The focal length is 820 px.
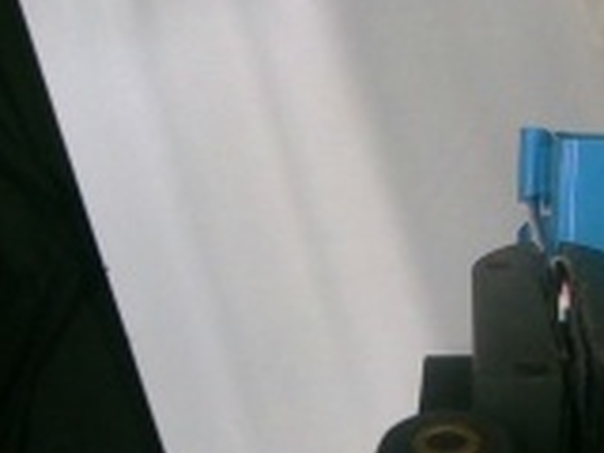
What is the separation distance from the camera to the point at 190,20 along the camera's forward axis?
17.52 inches

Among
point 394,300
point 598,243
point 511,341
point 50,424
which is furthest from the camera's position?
point 50,424

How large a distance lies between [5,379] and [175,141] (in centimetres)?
18.2

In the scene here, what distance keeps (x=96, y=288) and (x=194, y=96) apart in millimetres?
140

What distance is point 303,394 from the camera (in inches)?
16.63

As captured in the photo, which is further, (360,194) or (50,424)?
(50,424)

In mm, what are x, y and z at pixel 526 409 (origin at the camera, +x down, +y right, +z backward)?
(19, 23, -80)

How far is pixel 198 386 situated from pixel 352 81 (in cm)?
17.4

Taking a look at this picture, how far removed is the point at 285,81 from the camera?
0.435 meters

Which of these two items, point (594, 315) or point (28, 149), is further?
point (28, 149)

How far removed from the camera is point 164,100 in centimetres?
44.4

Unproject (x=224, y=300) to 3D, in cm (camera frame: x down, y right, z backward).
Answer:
(3.8, -3.7, -43.2)

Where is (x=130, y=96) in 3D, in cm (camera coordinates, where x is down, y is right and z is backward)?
(-6.4, -8.2, -44.7)

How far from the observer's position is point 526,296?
107mm

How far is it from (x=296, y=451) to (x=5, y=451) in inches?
7.35

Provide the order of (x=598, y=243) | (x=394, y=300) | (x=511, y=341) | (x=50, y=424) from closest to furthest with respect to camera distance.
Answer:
(x=511, y=341) → (x=598, y=243) → (x=394, y=300) → (x=50, y=424)

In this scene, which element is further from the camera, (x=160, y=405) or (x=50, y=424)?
(x=50, y=424)

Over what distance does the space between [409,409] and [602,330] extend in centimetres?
33.6

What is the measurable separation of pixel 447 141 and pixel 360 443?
0.528 ft

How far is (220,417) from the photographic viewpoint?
16.85 inches

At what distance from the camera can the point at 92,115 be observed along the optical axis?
44.9 centimetres

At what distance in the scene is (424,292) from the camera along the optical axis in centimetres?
41.7

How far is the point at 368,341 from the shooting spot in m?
0.419
